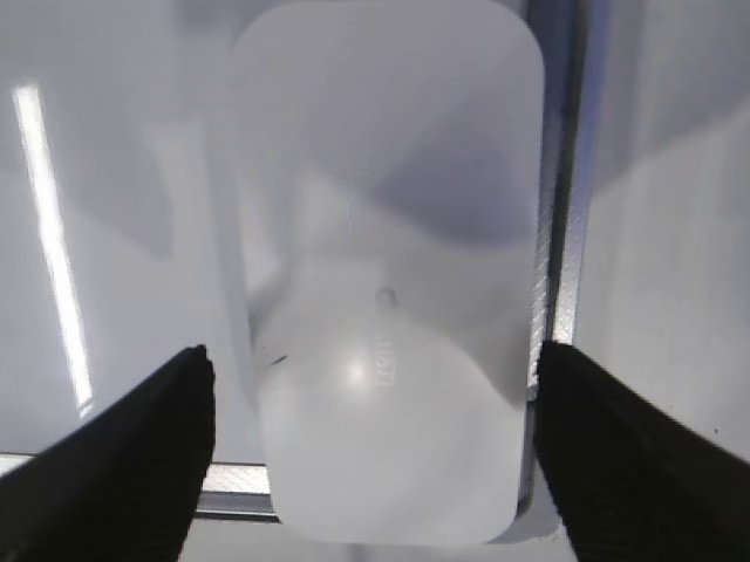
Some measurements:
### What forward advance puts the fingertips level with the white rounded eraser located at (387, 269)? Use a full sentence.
Looking down the gripper's axis, the fingertips are behind the white rounded eraser located at (387, 269) by 10 mm.

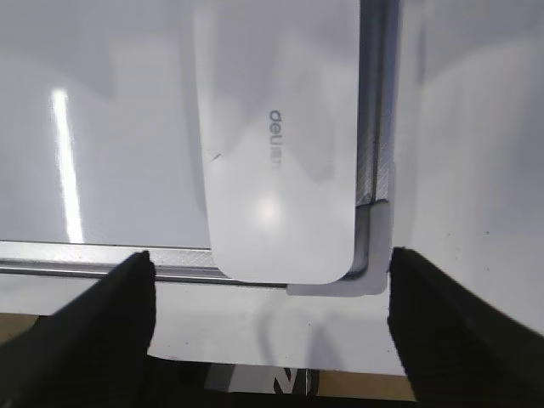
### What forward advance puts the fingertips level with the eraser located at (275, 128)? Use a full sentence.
Looking down the gripper's axis, the fingertips are behind the eraser located at (275, 128) by 57 mm.

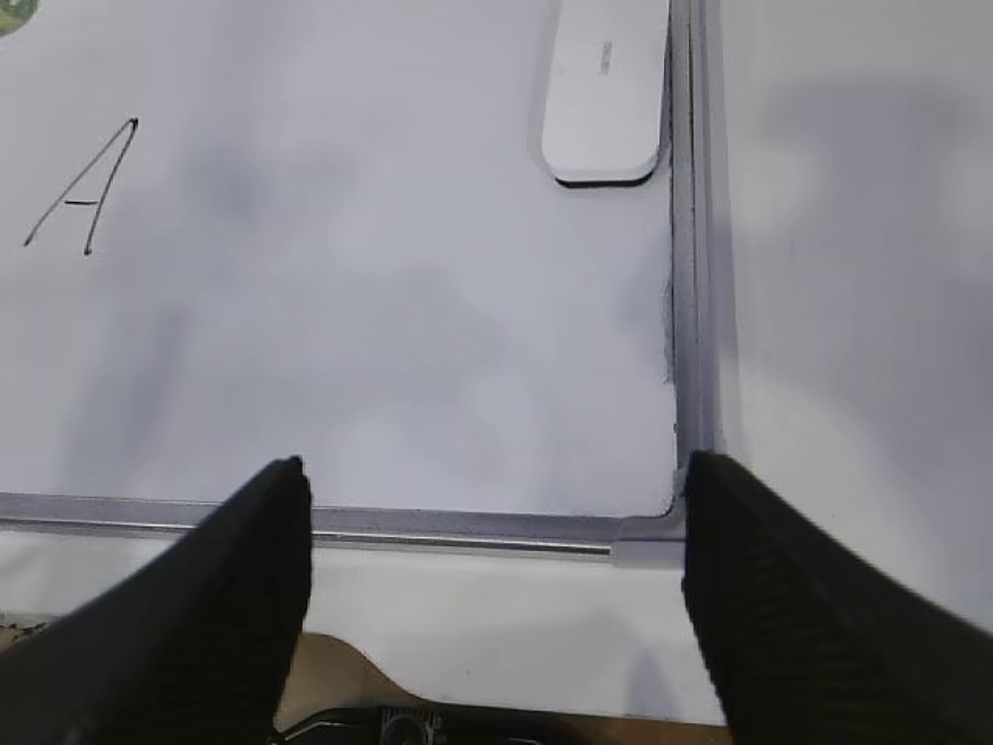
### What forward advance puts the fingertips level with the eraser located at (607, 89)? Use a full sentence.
Looking down the gripper's axis, the fingertips are behind the eraser located at (607, 89) by 320 mm.

